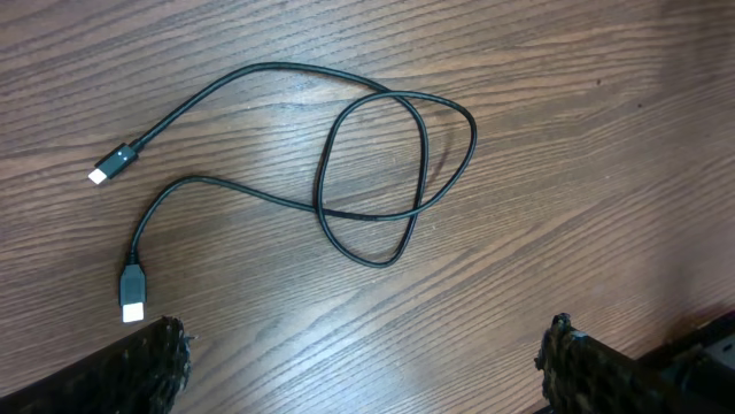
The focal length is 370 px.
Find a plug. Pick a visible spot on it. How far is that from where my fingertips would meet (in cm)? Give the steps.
Where the fingertips would meet: pixel (365, 339), depth ~ 9.5 cm
Plug: pixel (133, 276), depth ~ 24.9 cm
Forward = object depth - fingertip depth = 24.9 - 9.5 = 15.4 cm
Right of the fingertips ~ -15.7 cm
Down from the fingertips ~ 1.3 cm
Distance = sqrt(forward**2 + right**2 + down**2) = sqrt(15.4**2 + (-15.7)**2 + 1.3**2) = 22.0 cm
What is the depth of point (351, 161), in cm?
29.2
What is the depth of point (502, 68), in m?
0.32
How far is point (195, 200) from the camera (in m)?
0.26
